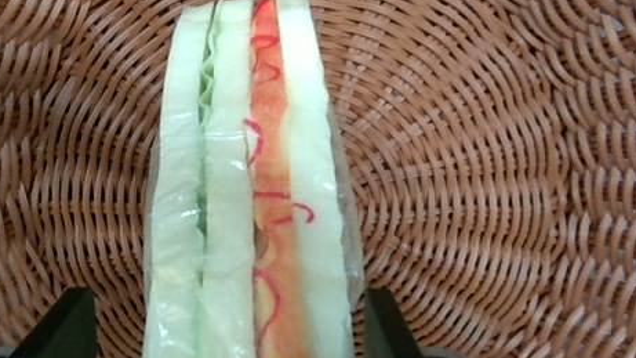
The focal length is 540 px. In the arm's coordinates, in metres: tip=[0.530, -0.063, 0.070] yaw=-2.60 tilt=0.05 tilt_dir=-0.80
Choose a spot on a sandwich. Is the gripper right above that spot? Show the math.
Sandwich: pixel (249, 252)
Where the gripper would land: (233, 304)
Offset right in the picture: about 0.007 m
Offset up in the picture: about 0.029 m
Picture right, in the arm's axes = (cos(yaw), sin(yaw)) = (cos(-2.60), sin(-2.60)) = (-0.857, -0.516)
Picture up, in the arm's axes = (-sin(yaw), cos(yaw)) = (0.516, -0.857)
Move = offset right * picture right + offset up * picture up = 0.007 * (-0.857, -0.516) + 0.029 * (0.516, -0.857) = (0.009, -0.028) m
Target = tip + move = (0.530, -0.063) + (0.009, -0.028) = (0.539, -0.091) m
Distance to move = sqrt(0.009^2 + (-0.028)^2) = 0.029 m
Lined up (within 0.02 m)? 0.029 >= 0.02, so no
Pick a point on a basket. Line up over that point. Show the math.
Basket: pixel (490, 71)
Where the gripper would land: (233, 304)
Offset right in the picture: about 0.096 m
Offset up in the picture: about 0.071 m
Picture right, in the arm's axes = (cos(yaw), sin(yaw)) = (cos(-2.60), sin(-2.60)) = (-0.857, -0.516)
Picture up, in the arm's axes = (-sin(yaw), cos(yaw)) = (0.516, -0.857)
Move = offset right * picture right + offset up * picture up = 0.096 * (-0.857, -0.516) + 0.071 * (0.516, -0.857) = (-0.046, -0.110) m
Target = tip + move = (0.530, -0.063) + (-0.046, -0.110) = (0.484, -0.173) m
Distance to move = sqrt((-0.046)^2 + (-0.110)^2) = 0.119 m
Lined up before the move (within 0.02 m)? 0.119 >= 0.02, so no
